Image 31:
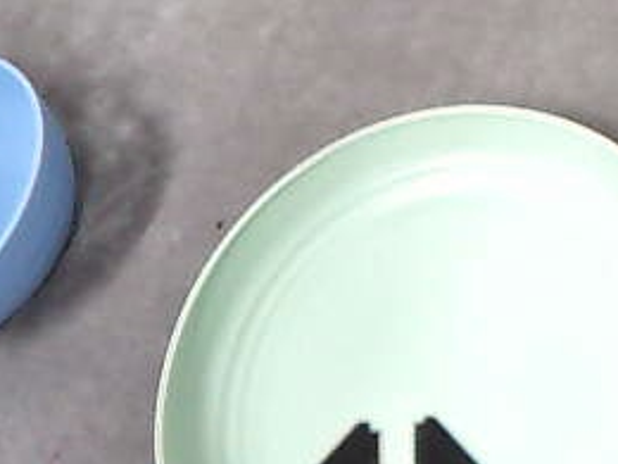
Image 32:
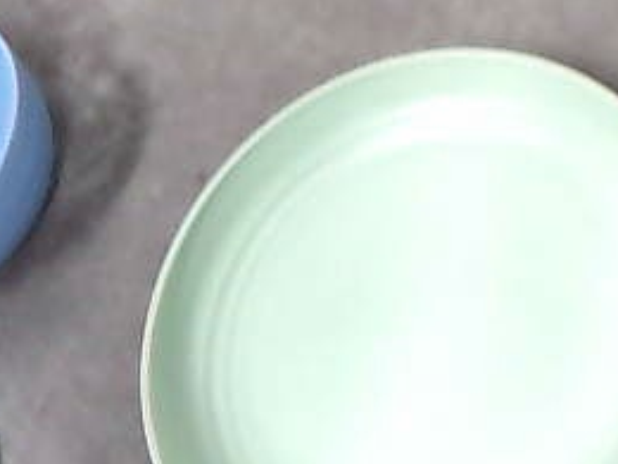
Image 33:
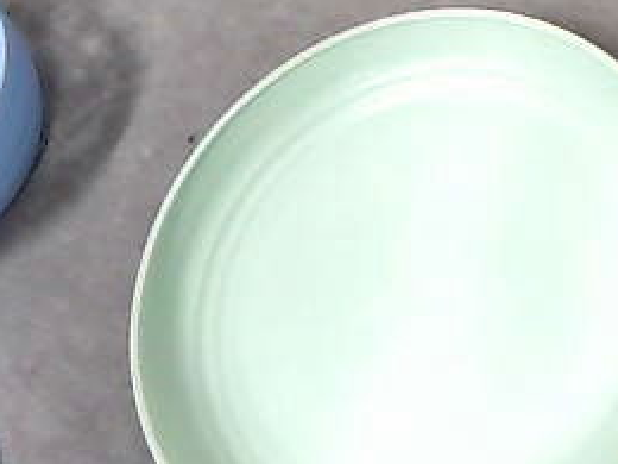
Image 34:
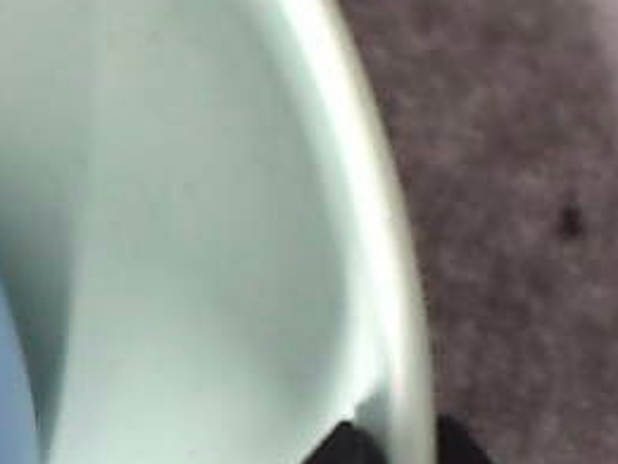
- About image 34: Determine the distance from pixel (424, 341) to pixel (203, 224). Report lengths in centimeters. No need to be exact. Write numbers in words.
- Three centimetres
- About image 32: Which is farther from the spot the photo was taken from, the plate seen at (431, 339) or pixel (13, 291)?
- Pixel (13, 291)
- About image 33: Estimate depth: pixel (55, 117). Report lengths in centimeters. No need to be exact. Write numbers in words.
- Forty-eight centimetres
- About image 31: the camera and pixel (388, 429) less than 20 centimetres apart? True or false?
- False
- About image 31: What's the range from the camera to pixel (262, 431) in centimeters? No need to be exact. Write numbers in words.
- Thirty-eight centimetres
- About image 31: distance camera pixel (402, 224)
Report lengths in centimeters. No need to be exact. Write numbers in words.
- Forty centimetres
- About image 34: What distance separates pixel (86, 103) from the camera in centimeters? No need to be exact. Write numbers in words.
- Thirteen centimetres
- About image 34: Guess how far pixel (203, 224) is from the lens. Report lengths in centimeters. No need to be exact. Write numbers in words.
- Thirteen centimetres
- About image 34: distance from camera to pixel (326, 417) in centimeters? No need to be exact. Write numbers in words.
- Twelve centimetres
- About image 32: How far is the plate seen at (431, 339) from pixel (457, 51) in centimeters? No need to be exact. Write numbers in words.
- Ten centimetres
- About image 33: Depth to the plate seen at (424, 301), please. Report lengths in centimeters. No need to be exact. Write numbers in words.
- Thirty-six centimetres
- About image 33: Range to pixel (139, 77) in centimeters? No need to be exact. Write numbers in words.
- Forty-six centimetres
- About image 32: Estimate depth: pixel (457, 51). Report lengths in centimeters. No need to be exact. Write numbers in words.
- Thirty-eight centimetres
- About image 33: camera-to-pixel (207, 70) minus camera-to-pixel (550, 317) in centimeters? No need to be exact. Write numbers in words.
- Eleven centimetres
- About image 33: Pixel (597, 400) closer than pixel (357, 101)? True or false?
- True
